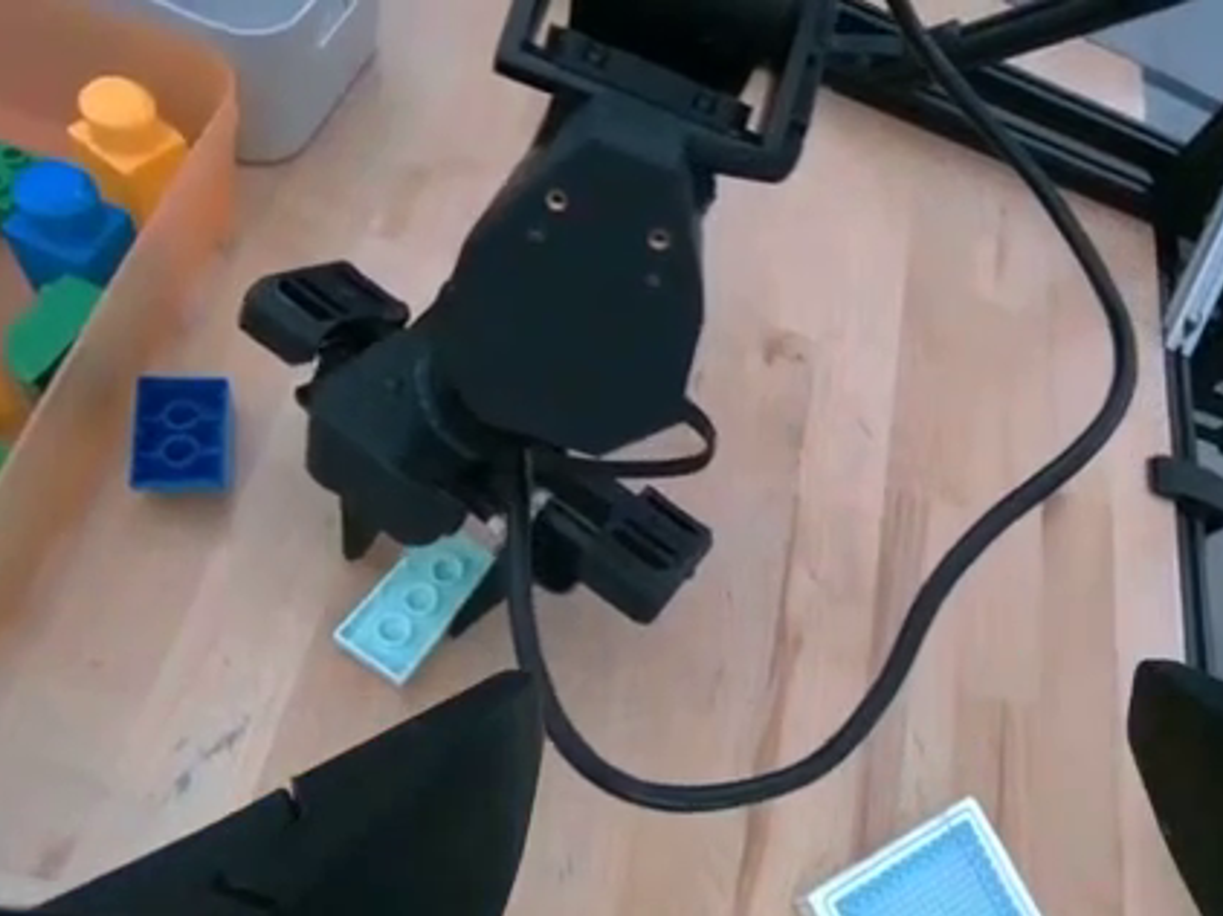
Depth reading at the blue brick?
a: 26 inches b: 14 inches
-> b
